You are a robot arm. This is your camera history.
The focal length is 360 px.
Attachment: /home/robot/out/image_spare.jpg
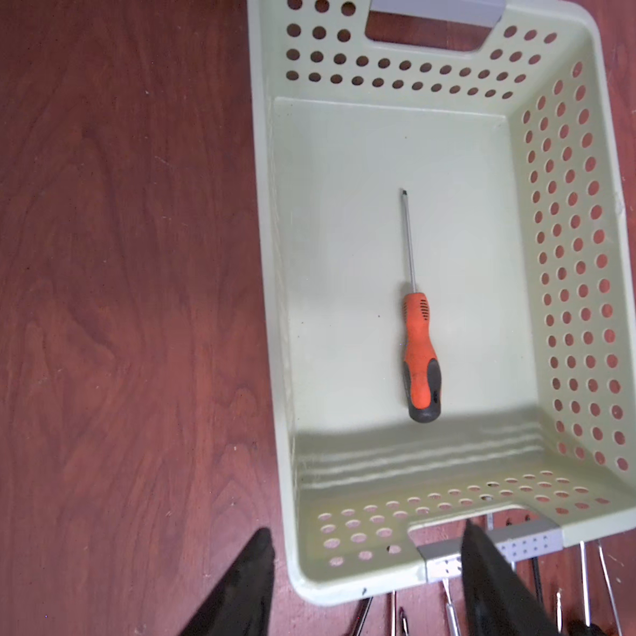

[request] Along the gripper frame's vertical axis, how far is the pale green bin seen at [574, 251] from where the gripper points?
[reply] About 2.1cm up.
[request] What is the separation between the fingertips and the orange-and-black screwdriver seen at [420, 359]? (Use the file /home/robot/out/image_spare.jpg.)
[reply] That's about 16.1cm.
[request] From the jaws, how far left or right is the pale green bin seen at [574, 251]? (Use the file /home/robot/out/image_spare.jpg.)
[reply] Approximately 14.6cm to the right.
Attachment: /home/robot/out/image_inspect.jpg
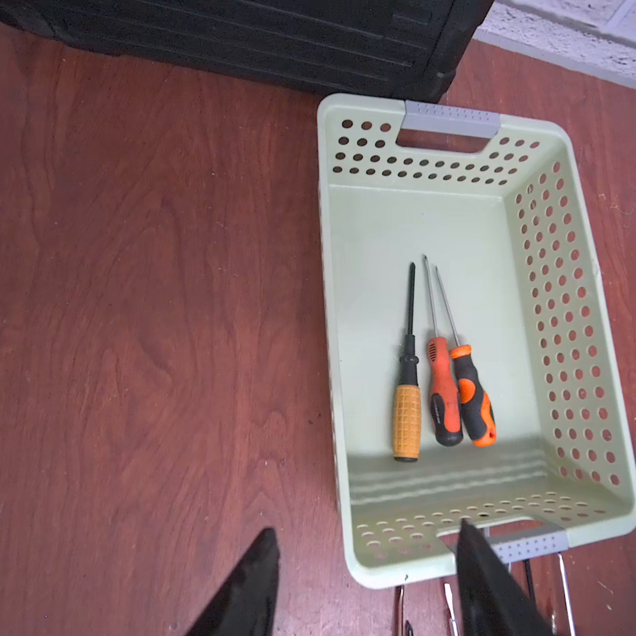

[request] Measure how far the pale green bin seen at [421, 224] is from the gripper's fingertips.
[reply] approx 28.9cm
